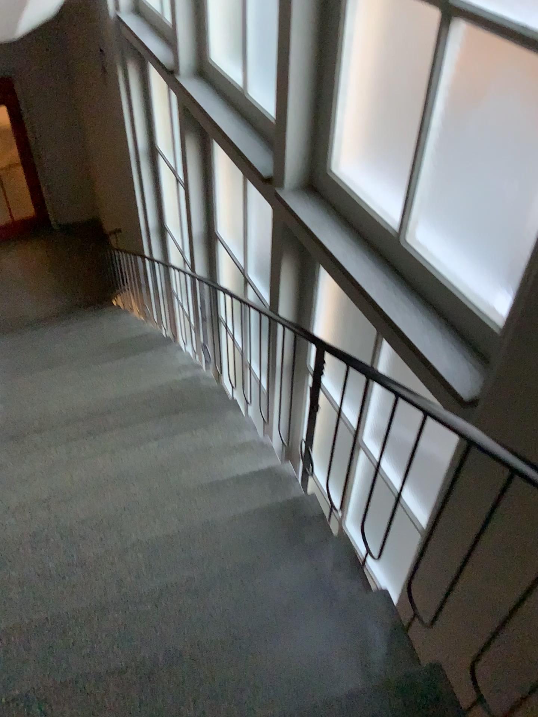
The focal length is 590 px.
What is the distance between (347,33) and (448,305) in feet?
4.05

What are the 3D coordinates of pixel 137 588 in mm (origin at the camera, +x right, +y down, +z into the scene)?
(-497, 904, 2262)

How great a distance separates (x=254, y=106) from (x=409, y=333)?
200 cm

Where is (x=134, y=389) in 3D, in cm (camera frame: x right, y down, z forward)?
(-105, 30, 469)

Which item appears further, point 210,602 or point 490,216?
point 210,602

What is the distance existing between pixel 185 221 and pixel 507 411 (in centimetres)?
359

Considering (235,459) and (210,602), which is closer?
(210,602)

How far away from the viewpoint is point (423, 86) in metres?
2.06

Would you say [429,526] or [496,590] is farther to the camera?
[429,526]

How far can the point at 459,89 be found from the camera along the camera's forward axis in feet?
6.29

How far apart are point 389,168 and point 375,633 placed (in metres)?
1.71

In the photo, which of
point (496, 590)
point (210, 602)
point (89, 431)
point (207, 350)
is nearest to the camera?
point (496, 590)

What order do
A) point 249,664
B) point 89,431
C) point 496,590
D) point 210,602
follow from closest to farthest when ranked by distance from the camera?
point 249,664
point 496,590
point 210,602
point 89,431

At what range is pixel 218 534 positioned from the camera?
2582 mm

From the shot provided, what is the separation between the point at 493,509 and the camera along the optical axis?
6.02 feet

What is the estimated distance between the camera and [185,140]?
444 centimetres

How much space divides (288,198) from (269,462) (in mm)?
1379

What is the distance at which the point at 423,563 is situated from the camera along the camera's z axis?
232 cm

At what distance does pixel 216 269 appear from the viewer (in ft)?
15.2

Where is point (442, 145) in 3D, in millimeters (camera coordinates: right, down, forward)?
(607, -713, 2062)

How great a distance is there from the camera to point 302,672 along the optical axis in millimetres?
1796

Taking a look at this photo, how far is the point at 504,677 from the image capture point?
6.65 ft

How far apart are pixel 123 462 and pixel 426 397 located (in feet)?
6.33
